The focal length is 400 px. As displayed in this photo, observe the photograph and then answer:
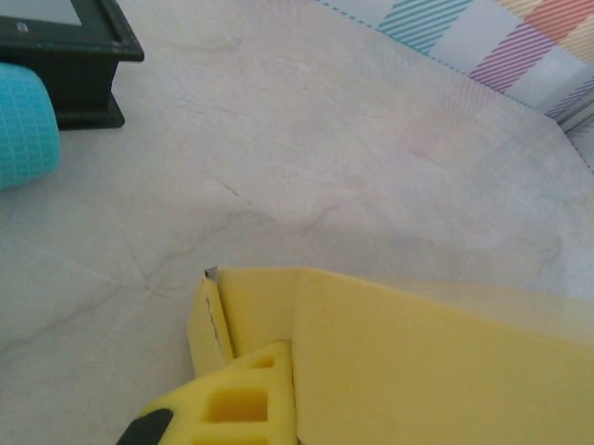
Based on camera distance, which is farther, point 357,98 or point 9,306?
point 357,98

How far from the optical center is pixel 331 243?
21.9cm

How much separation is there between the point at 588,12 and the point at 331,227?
0.53 metres

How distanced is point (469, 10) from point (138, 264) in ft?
1.61

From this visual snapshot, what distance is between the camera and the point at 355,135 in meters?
0.29

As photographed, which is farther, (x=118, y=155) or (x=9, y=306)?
(x=118, y=155)

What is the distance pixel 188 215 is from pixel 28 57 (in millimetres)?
83

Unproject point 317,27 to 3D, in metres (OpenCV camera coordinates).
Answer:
(0.019, -0.178, 0.359)

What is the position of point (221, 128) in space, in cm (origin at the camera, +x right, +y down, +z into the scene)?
(-4.2, -5.3, 22.2)

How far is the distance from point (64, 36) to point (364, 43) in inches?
12.39

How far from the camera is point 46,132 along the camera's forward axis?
0.13 meters

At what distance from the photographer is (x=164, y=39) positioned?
23.7 cm

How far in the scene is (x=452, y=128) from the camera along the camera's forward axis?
396 mm

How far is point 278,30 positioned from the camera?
12.47 inches

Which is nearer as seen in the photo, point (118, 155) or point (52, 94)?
point (52, 94)

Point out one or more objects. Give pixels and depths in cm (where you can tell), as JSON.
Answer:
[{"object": "small teal tube", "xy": [10, 125], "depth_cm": 11.9}, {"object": "cardboard wall", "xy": [430, 367]}]

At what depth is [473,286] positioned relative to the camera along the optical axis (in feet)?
0.87

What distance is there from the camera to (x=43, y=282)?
13.5 centimetres
